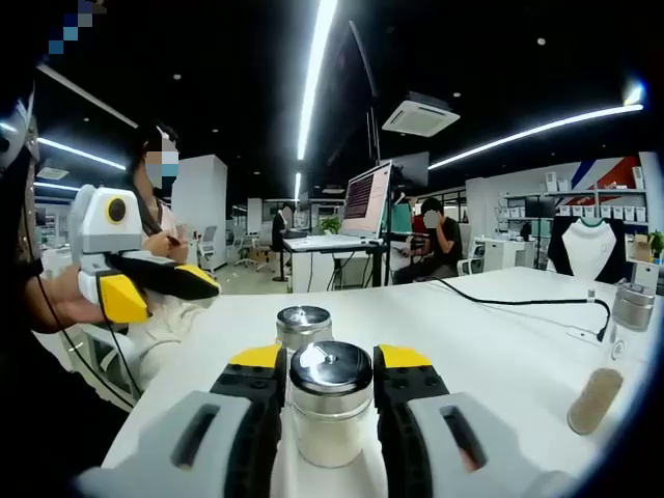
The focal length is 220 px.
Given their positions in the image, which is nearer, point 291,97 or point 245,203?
point 291,97

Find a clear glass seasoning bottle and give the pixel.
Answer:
(330, 420)

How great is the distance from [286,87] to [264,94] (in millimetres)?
364

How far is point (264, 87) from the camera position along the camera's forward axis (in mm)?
2222

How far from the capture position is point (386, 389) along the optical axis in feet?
0.214

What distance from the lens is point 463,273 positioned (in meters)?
1.709

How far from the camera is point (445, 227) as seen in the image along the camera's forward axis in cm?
190.7

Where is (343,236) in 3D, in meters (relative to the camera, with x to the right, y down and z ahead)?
(0.057, -0.048, 0.850)

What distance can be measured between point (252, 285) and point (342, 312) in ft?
10.974

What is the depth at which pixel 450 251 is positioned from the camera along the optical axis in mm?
1832

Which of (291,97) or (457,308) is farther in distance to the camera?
(291,97)

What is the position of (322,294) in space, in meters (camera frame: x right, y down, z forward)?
(-0.017, 0.113, 0.532)

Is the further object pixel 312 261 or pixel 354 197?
pixel 312 261

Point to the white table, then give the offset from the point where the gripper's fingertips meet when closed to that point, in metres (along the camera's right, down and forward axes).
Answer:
[488,353], offset (0.202, 0.086, 0.083)

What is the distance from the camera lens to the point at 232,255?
17.200ft

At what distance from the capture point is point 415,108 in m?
2.331

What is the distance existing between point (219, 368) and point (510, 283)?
0.768 meters

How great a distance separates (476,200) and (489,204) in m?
0.375

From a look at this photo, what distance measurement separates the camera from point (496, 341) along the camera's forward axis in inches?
9.15
